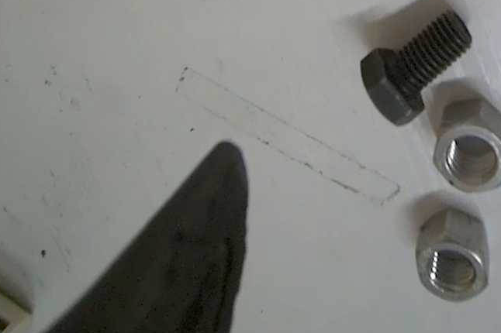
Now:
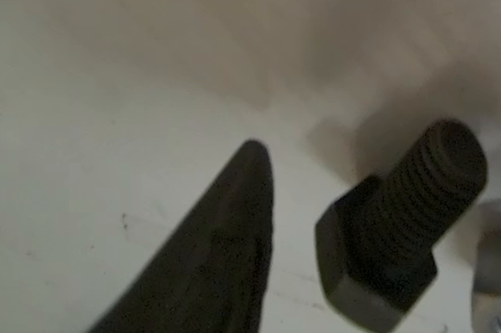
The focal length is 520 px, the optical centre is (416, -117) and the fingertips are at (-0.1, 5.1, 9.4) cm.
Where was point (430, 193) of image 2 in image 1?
[444, 40]
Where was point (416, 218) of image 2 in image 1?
[431, 53]
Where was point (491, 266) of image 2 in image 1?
[452, 116]
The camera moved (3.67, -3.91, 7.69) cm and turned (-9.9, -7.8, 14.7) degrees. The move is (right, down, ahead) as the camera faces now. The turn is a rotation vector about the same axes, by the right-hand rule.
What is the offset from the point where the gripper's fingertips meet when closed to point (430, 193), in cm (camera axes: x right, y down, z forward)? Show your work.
In image 1: (444, 40)
Lens distortion: small
Corrected for the turn = (444, 40) rotated by (9.9, 7.8, -14.7) degrees = (541, -72)
Parallax in y = -72 - 193 = -265 px
Pixels from centre = -72 - (-117) = 45 px
Depth = (focal length · move down - pixels from centre · move ahead) / parallax = (520 · (-3.91) - 45 · 7.69) / (-265) = (-2033.2 - 346.05) / (-265) = -2379.25 / (-265) = 9.0 cm
Right of the camera ≈ 0.3 cm
Down from the camera ≈ 5.0 cm
From the fingertips = (right, down, depth) - fingertips = (0.3, 5.0, 9.0) - (-0.1, 5.1, 9.4) = (0.4, -0.1, -0.4) cm
Between the fingers? yes
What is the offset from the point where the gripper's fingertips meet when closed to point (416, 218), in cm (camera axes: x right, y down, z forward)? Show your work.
In image 1: (431, 53)
Lens distortion: small
Corrected for the turn = (431, 53) rotated by (9.9, 7.8, -14.7) degrees = (531, -57)
Parallax in y = -57 - 218 = -275 px
Pixels from centre = -57 - (-117) = 60 px
Depth = (focal length · move down - pixels from centre · move ahead) / parallax = (520 · (-3.91) - 60 · 7.69) / (-275) = (-2033.2 - 461.4) / (-275) = -2494.6 / (-275) = 9.1 cm
Right of the camera ≈ 0.0 cm
Down from the camera ≈ 5.5 cm
From the fingertips = (right, down, depth) - fingertips = (0.0, 5.5, 9.1) - (-0.1, 5.1, 9.4) = (0.1, 0.4, -0.3) cm
Between the fingers? yes
